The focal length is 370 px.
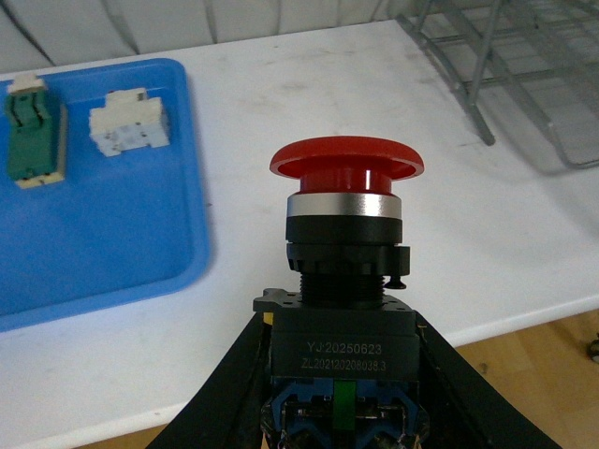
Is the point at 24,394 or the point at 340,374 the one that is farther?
the point at 24,394

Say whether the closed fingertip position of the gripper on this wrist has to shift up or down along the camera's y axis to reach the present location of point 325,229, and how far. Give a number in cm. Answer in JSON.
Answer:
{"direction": "up", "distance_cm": 2.1}

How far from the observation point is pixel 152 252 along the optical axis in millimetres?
359

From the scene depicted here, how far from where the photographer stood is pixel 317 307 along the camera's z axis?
0.078 metres

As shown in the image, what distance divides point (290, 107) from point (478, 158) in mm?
235

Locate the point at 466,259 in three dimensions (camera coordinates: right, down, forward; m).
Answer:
(0.163, 0.029, 0.362)

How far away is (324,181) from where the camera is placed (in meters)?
0.083

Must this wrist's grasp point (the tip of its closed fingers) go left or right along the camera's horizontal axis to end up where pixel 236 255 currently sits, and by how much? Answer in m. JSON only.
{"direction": "left", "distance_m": 0.069}

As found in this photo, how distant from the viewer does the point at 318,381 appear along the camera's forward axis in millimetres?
75

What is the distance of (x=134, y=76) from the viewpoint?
1.509ft

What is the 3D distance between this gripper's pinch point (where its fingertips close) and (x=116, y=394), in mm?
268

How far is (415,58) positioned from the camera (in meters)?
0.531

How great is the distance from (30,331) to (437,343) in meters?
0.358

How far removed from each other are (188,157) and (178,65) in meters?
0.147

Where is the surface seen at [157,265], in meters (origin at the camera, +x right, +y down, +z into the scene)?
(-0.133, 0.033, 0.351)

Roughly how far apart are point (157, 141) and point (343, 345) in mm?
407

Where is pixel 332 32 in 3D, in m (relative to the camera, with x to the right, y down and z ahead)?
(0.051, -0.299, 0.561)

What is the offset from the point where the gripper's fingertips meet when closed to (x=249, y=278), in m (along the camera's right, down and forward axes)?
(-0.055, 0.023, 0.242)

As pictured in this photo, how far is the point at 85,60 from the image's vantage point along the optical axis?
0.498 metres

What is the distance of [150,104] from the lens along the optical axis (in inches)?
16.46

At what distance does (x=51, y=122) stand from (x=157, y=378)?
0.996 feet

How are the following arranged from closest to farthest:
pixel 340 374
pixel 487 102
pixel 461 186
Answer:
pixel 340 374 → pixel 461 186 → pixel 487 102

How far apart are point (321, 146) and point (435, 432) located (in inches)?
2.44

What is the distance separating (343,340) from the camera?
0.075 m

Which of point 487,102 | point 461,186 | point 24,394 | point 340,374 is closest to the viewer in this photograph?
point 340,374

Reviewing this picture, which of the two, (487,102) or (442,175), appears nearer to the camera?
(442,175)
